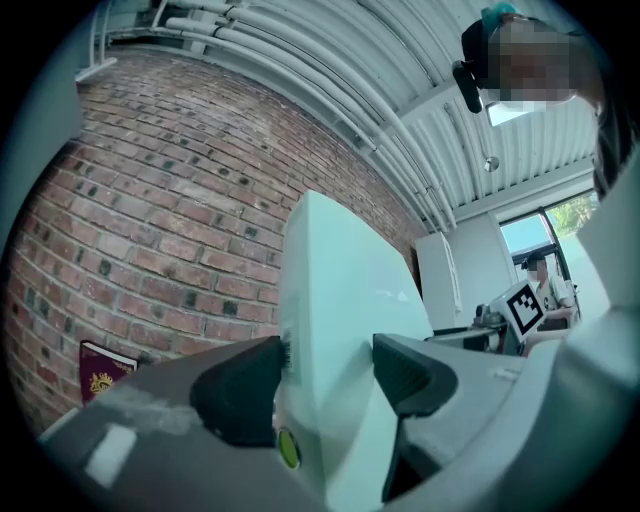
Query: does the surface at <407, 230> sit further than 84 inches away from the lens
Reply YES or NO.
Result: NO
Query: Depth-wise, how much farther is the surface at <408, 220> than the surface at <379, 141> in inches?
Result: 21.0 inches
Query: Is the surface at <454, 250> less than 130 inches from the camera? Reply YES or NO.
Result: YES
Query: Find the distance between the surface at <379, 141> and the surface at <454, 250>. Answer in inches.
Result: 77.8 inches
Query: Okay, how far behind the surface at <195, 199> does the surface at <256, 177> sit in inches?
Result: 5.9 inches
